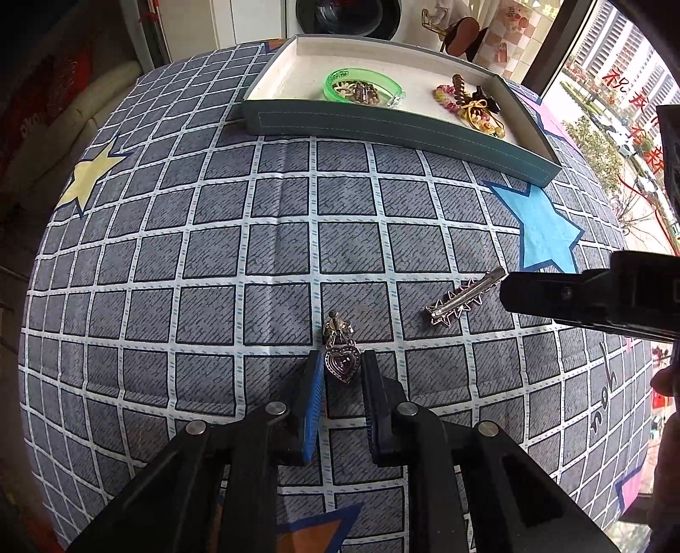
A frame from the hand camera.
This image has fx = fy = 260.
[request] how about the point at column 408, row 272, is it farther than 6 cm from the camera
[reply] yes
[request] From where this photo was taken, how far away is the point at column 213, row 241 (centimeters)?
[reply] around 14.8 cm
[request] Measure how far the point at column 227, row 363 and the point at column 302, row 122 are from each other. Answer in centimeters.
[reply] around 17.5 cm
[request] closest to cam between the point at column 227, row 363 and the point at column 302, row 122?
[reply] the point at column 227, row 363
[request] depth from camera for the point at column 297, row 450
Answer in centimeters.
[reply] around 6.6 cm
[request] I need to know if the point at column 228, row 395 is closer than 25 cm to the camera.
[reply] yes
